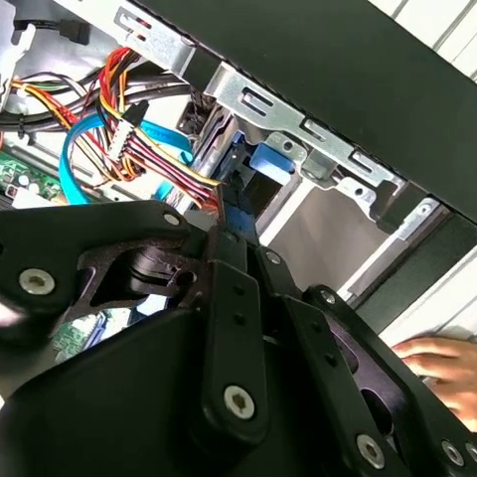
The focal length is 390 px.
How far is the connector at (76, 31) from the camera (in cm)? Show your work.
Actual size: about 2.1 cm
Edges: (59, 27), (89, 35)
Size in the image = sqrt((89 - 59)^2 + (35 - 27)^2) = 31 px
Distance from the camera = focal length * actual size / size in the image = 390 * 2.1 / 31 = 26.4 cm
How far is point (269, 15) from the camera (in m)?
0.119
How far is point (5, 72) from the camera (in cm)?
23.4
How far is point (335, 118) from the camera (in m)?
0.133
